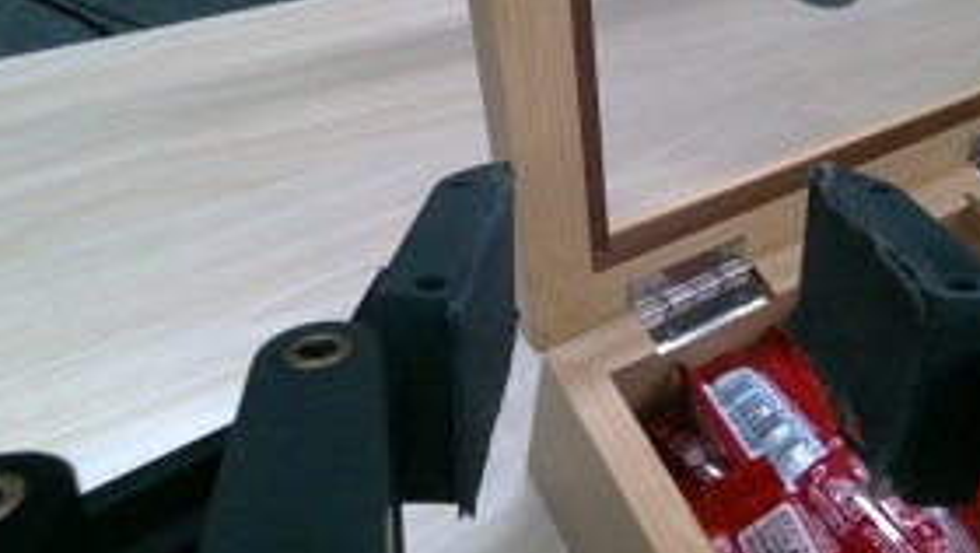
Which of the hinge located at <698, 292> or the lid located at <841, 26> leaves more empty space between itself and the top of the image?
the hinge
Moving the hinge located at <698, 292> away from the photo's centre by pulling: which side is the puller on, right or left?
right
